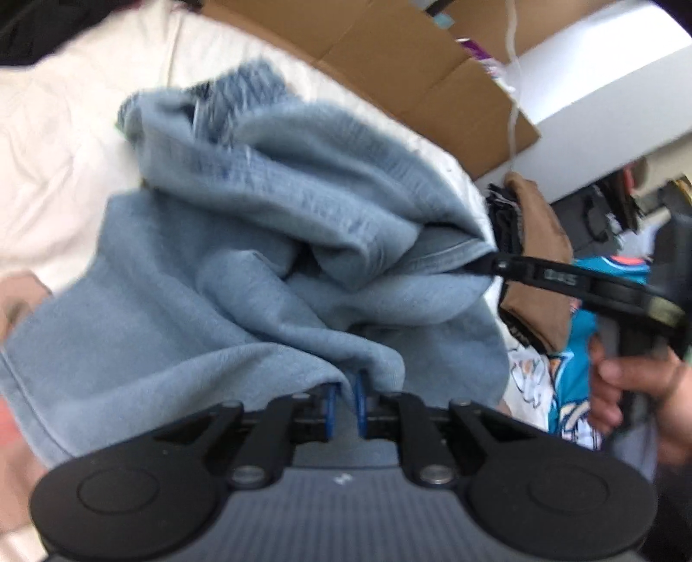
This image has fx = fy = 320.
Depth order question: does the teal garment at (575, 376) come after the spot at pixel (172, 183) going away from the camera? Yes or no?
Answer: yes
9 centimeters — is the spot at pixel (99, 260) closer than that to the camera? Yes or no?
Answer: no
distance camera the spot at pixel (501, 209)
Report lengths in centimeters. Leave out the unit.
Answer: 56.2
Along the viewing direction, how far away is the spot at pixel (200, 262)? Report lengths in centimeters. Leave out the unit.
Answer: 19.7
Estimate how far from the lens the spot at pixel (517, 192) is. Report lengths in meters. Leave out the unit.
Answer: 0.531
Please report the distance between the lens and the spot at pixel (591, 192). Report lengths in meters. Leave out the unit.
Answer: 0.798
